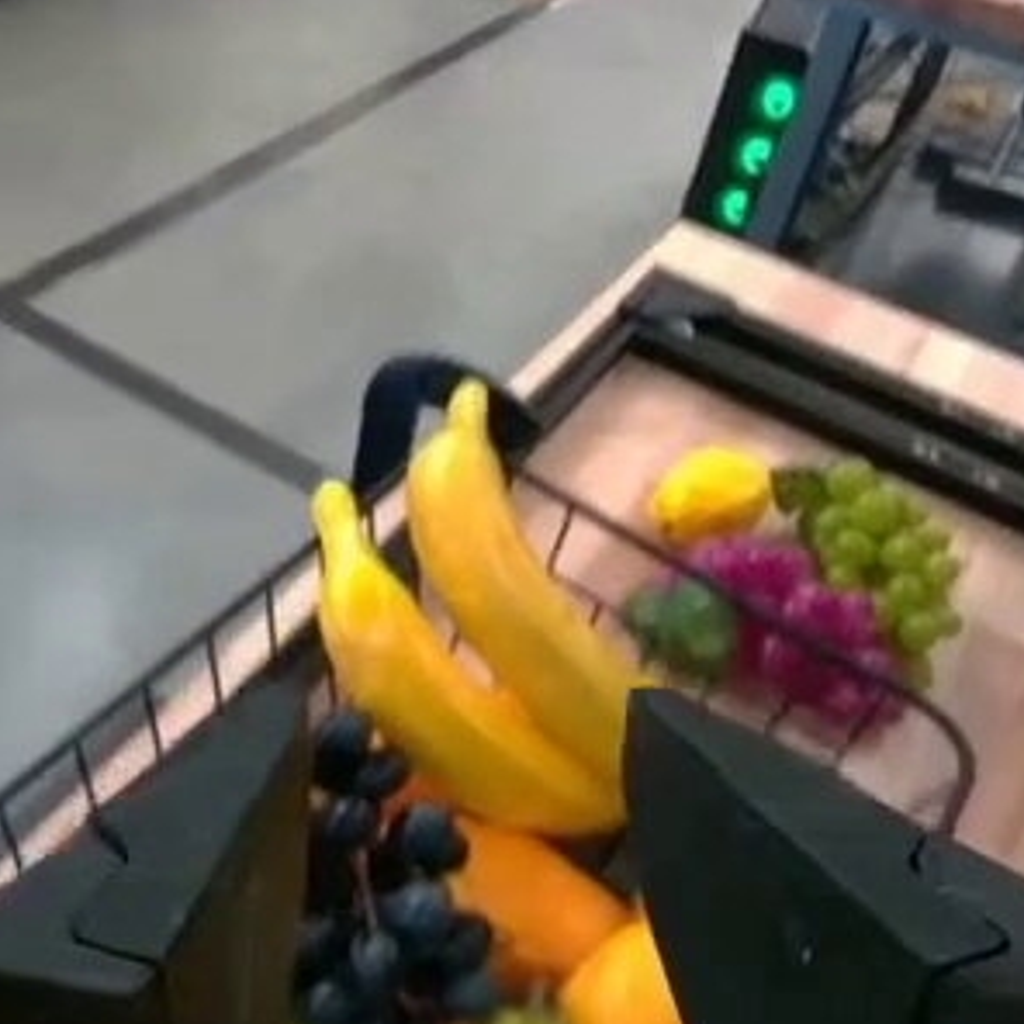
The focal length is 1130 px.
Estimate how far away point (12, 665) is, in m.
1.512
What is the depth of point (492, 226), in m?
2.433
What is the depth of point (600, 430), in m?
0.643
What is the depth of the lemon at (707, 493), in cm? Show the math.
Actual span ≈ 6.3 cm
Opposite edges: (648, 507), (769, 479)
Apparent span = √((769 - 648)² + (507 - 479)²) = 124 px
Depth = focal length · actual span / apparent span = 1130 · 6.3 / 124 = 57.4 cm
